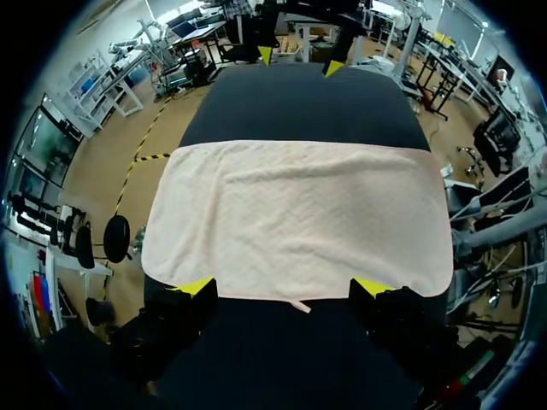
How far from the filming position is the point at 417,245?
0.938 feet

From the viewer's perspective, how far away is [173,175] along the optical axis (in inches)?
14.66

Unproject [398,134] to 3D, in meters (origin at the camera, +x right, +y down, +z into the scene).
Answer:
(0.311, -0.205, 0.373)

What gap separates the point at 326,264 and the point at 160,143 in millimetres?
1872

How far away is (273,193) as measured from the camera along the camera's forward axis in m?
0.34

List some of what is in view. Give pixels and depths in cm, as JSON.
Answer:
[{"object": "towel", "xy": [299, 218], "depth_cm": 32.0}]

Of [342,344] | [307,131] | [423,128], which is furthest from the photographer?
[423,128]

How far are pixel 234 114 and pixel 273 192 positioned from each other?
261mm

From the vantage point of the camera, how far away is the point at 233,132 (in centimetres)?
40.1

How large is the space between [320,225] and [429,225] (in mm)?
255

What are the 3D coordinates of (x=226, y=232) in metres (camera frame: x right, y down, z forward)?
(-0.099, 0.038, 0.321)

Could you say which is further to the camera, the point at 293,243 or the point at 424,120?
the point at 424,120

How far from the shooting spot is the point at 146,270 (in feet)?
1.00

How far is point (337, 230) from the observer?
0.31m

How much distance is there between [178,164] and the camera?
38.2 centimetres

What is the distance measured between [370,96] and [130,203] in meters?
1.87

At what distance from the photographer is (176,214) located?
34.1cm

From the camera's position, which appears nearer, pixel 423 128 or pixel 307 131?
pixel 307 131
